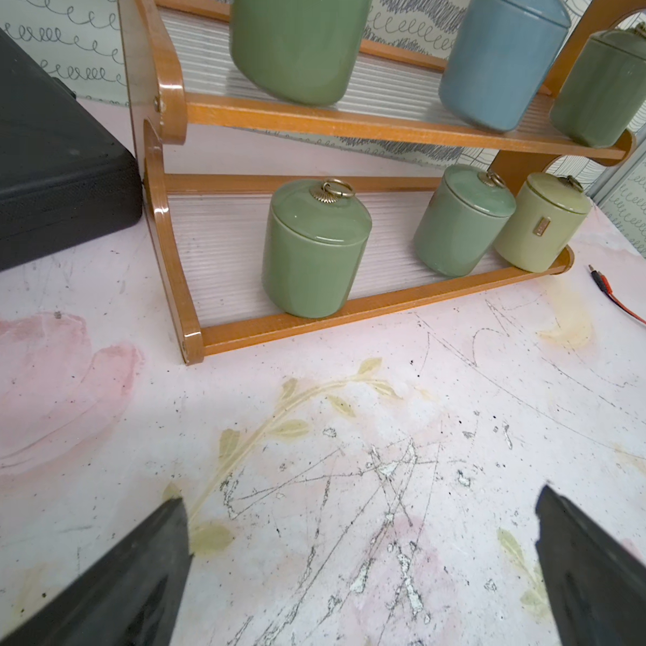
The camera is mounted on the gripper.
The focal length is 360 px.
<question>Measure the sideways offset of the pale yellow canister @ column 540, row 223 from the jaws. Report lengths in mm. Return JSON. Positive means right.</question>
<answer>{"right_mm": 199}</answer>
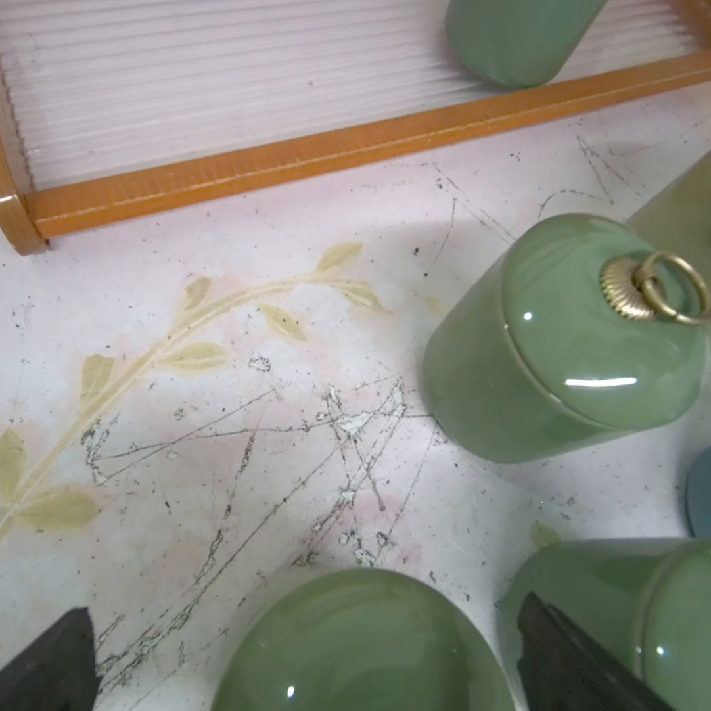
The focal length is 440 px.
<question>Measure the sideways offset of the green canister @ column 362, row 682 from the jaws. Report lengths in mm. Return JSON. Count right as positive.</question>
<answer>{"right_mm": 11}</answer>
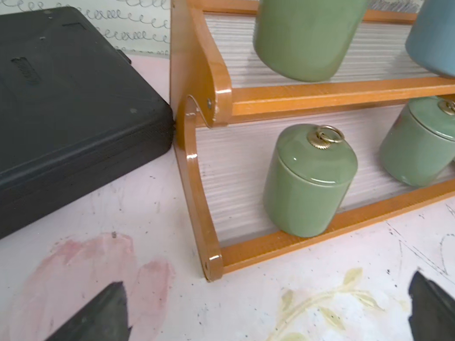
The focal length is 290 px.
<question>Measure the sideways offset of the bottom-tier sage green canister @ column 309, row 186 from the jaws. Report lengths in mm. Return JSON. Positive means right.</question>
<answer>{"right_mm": 31}</answer>
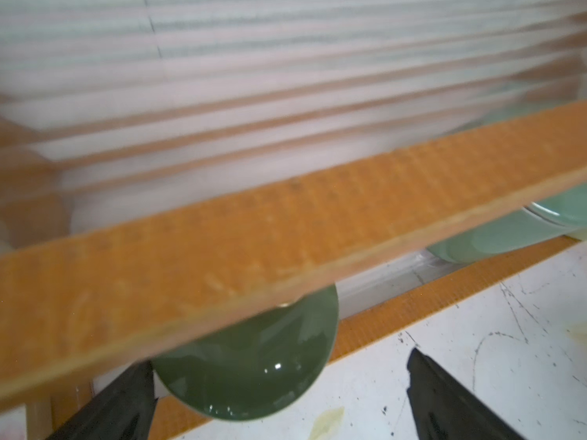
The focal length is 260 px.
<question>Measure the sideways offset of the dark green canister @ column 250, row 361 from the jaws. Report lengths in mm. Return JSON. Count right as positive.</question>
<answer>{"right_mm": -11}</answer>
